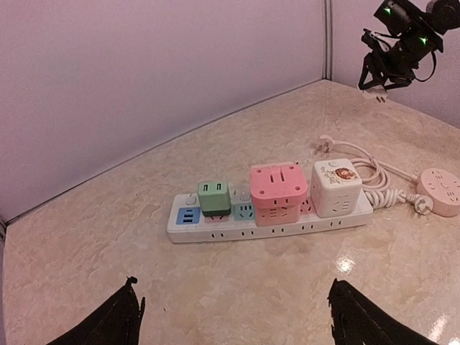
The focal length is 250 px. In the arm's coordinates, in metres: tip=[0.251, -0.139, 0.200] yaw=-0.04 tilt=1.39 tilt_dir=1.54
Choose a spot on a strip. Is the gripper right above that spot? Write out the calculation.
Strip: pixel (266, 230)
Where the gripper would land: below the picture
Gap right in the picture ~ 0.031 m
Gap up in the picture ~ 0.180 m
Picture right, in the arm's axes = (cos(yaw), sin(yaw)) = (cos(-0.04), sin(-0.04)) = (0.999, -0.040)
Picture up, in the arm's axes = (-sin(yaw), cos(yaw)) = (0.040, 0.999)
Move = gap right * picture right + gap up * picture up = 0.031 * (0.999, -0.040) + 0.180 * (0.040, 0.999) = (0.038, 0.179) m
New position = tip + move = (0.251, -0.139) + (0.038, 0.179) = (0.289, 0.040) m
Length of the move = sqrt(0.038**2 + 0.179**2) = 0.183 m
Lined up (within 0.02 m)? 0.183 >= 0.02, so no
